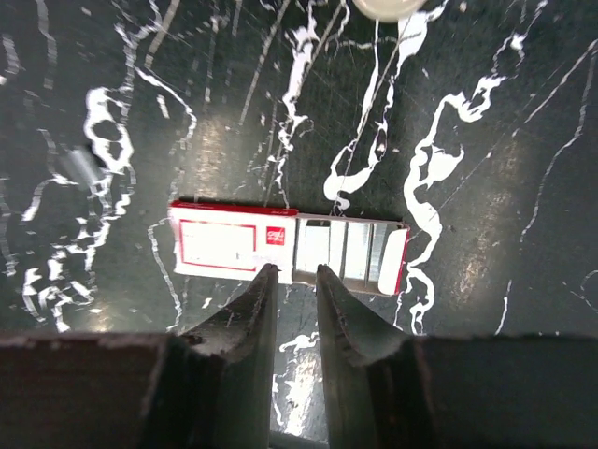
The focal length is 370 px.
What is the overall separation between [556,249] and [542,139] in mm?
58

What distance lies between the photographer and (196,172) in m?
0.20

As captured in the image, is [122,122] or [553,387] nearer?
[553,387]

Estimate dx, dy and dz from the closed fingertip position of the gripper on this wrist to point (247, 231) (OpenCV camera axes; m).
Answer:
(-0.027, -0.018, 0.042)

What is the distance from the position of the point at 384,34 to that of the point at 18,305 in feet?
0.91

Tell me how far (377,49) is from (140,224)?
0.16 metres

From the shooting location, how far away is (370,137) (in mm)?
179

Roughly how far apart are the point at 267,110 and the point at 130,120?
7.3 cm

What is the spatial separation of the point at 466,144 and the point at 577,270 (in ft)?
0.30

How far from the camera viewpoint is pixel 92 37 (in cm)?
17.8

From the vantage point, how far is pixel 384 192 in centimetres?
18.7

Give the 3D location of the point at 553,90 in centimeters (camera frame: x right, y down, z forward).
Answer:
(11.2, -6.2, 16.2)

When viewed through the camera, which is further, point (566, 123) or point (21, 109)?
point (21, 109)

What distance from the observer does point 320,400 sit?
0.24 meters

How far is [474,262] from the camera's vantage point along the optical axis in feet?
0.64

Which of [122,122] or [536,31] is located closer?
[536,31]

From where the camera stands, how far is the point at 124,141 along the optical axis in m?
0.19

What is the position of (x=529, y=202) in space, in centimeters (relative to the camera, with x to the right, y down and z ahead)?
(11.2, -1.3, 18.0)

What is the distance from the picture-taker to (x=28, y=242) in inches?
8.81

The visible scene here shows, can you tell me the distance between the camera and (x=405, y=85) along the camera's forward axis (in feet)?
0.55

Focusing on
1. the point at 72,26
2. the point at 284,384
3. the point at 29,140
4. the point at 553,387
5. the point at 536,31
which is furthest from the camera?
the point at 284,384

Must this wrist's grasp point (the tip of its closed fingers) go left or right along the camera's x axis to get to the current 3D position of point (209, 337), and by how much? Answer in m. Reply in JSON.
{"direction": "left", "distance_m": 0.018}

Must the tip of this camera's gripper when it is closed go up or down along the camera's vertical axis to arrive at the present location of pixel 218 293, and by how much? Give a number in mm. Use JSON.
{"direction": "down", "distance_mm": 20}

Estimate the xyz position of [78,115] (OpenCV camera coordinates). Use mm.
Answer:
(-119, -60, 192)

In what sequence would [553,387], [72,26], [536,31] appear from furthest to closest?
[72,26], [536,31], [553,387]

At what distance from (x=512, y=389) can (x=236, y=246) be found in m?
0.17

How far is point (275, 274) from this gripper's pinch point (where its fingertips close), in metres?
0.02
